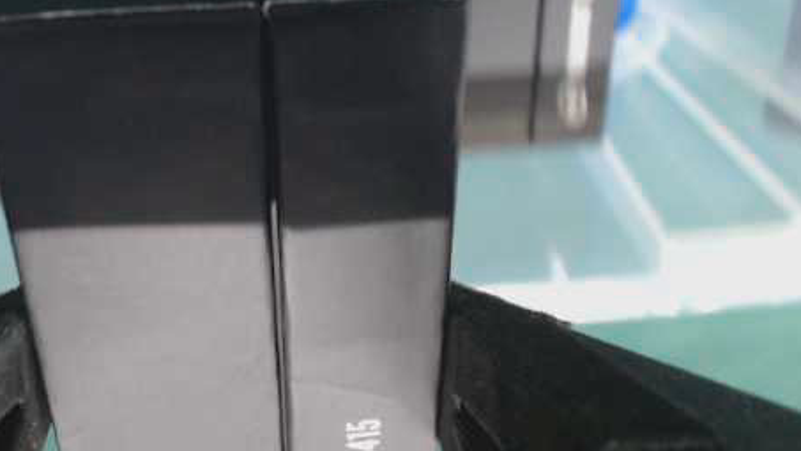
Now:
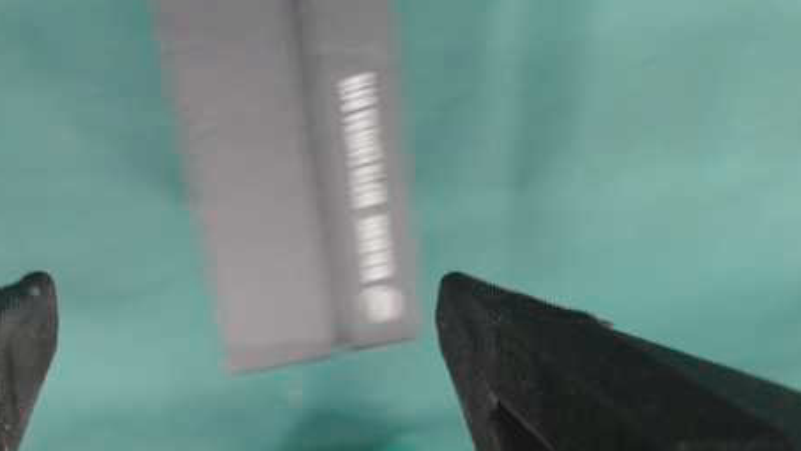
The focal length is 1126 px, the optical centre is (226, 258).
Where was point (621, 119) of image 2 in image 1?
hidden
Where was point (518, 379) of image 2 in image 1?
on the gripper
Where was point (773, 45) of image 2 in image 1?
hidden
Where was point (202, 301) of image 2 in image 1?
out of view
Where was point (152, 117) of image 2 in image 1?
hidden
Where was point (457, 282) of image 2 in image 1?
on the gripper
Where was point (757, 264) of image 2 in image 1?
out of view
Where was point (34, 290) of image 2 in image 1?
on the gripper
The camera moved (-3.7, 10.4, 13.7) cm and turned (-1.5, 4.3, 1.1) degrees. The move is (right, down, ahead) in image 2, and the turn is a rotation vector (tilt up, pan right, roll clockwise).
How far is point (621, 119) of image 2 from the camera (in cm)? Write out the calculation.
Same point in image 1: hidden, so can't triangulate
Estimated depth ≈ 38.3 cm
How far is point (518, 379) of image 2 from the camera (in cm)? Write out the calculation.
Same point in image 1: it moves with the camera, so can't triangulate
Estimated depth ≈ 13.0 cm
